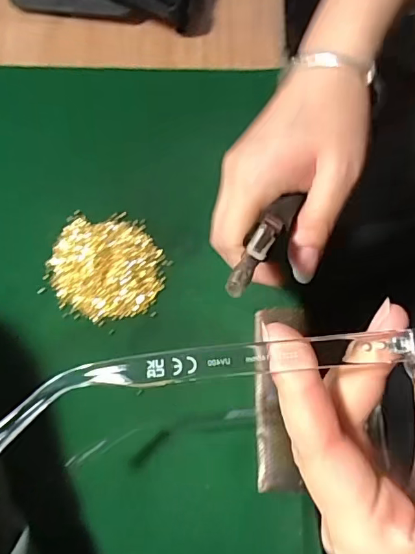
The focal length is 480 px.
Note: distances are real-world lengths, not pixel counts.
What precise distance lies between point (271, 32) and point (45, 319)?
0.286m

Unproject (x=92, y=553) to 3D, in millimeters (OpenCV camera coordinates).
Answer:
(-71, 173, 272)

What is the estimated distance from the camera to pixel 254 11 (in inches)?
16.62

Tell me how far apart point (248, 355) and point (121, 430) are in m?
0.188

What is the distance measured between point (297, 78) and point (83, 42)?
24.3 centimetres

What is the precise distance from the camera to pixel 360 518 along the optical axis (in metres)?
0.136

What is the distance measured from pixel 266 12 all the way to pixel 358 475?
0.384 m

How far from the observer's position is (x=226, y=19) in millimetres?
420

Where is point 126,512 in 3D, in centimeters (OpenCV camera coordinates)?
(-5.2, 15.2, 28.6)

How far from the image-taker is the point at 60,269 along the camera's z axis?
33.4 centimetres

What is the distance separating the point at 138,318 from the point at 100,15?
25.3cm

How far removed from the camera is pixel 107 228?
1.133 ft

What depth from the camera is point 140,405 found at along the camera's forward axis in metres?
0.310

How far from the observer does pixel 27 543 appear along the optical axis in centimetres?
23.4

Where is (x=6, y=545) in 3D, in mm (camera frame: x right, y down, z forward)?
(-107, 145, 232)

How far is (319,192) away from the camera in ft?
0.794

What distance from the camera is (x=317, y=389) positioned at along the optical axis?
14.4 centimetres
